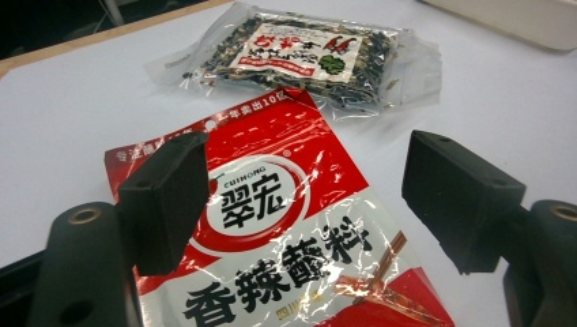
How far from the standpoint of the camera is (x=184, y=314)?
0.506 ft

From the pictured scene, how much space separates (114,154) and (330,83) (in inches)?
7.04

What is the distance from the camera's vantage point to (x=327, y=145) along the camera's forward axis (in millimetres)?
217

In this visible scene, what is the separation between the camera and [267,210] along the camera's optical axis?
194mm

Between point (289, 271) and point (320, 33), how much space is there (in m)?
0.271

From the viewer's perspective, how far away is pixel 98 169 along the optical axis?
0.754 ft

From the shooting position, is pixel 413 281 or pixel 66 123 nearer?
pixel 413 281

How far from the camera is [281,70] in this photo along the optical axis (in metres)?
0.282

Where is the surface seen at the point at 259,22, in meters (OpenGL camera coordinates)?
(-0.035, 0.171, -0.356)

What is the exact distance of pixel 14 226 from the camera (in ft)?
0.651

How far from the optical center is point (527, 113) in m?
0.265

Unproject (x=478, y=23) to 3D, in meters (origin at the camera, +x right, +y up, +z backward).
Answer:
(0.243, 0.179, -0.375)

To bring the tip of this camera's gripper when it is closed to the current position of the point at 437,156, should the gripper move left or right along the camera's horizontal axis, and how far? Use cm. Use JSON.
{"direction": "right", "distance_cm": 4.1}

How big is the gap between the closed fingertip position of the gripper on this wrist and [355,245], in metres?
0.095

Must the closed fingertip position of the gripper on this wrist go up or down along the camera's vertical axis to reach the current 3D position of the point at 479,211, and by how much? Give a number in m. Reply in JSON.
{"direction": "down", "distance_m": 0.017}

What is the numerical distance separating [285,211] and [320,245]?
3.2 centimetres

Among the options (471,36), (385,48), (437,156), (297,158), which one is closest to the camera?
(437,156)

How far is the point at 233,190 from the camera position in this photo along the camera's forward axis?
0.199 metres

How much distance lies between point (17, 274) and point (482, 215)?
0.360ft

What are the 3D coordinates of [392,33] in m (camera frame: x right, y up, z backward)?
(0.120, 0.150, -0.338)

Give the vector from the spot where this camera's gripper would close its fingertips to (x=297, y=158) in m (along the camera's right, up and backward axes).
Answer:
(0.002, -0.001, -0.103)

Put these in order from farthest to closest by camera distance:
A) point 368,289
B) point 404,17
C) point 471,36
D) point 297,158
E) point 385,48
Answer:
point 404,17
point 471,36
point 385,48
point 297,158
point 368,289

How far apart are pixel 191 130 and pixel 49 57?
29.5 centimetres

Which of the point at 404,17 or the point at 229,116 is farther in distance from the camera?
the point at 404,17

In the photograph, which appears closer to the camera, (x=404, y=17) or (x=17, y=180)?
(x=17, y=180)

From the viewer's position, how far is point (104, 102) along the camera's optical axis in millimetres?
284
